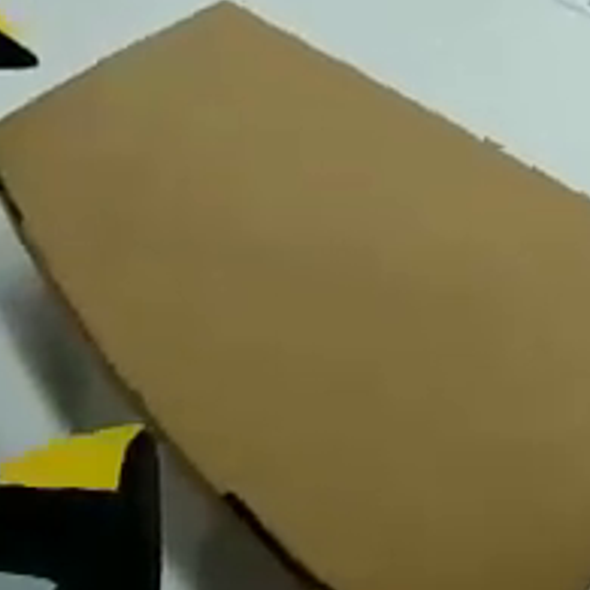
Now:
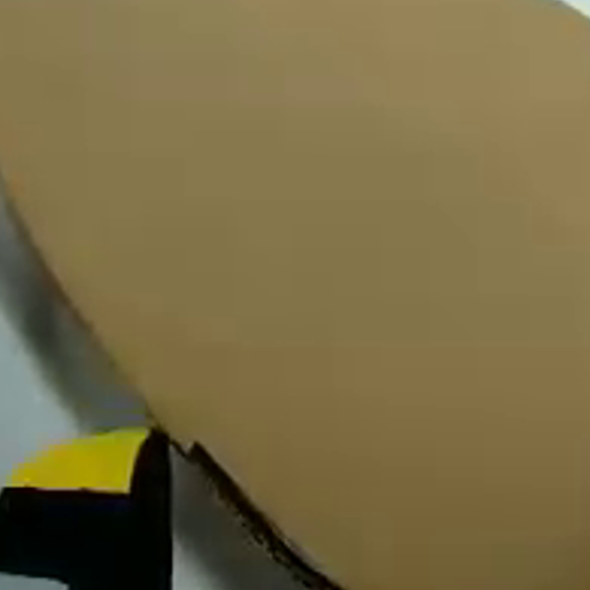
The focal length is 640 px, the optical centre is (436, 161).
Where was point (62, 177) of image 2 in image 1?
[122, 290]
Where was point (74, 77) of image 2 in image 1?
[125, 210]
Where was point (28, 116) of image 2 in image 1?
[89, 240]
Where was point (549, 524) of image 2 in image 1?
[485, 540]
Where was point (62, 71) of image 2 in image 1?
[114, 204]
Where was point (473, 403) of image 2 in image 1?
[432, 456]
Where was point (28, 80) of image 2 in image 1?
[86, 209]
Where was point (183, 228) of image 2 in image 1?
[221, 332]
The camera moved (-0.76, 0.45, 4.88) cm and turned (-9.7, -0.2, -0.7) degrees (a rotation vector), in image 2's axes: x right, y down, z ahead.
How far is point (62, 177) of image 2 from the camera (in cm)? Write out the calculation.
Match in image 1: (122, 290)
Lens distortion: too large to triangulate
Estimated depth ~ 13.4 cm
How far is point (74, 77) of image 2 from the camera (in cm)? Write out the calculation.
Match in image 1: (125, 210)
Lens distortion: too large to triangulate
Estimated depth ~ 15.4 cm
